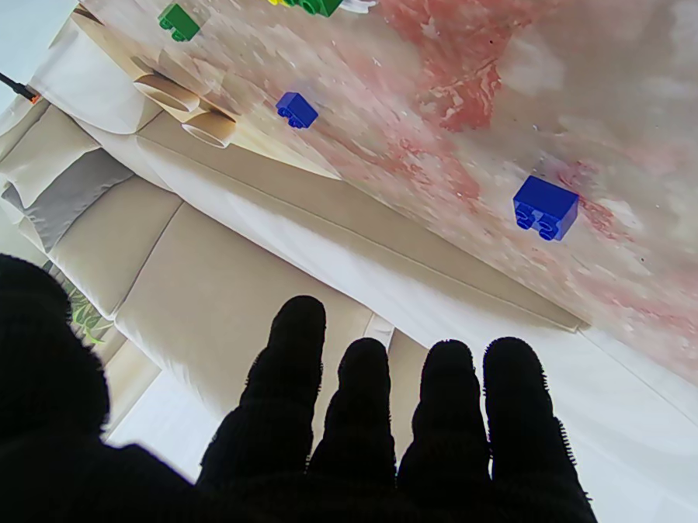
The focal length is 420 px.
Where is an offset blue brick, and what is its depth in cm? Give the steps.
Location: (544, 202)
Endpoints: (516, 195), (572, 222)
Size in pixels = √((572 - 516)² + (222 - 195)²) = 62 px
Physical size ≈ 3.6 cm
Depth = focal length × physical size / size in pixels = 420 × 3.6 / 62 = 24.4 cm
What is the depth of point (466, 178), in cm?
32.1
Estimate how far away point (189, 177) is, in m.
0.659
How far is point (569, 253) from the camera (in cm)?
31.7
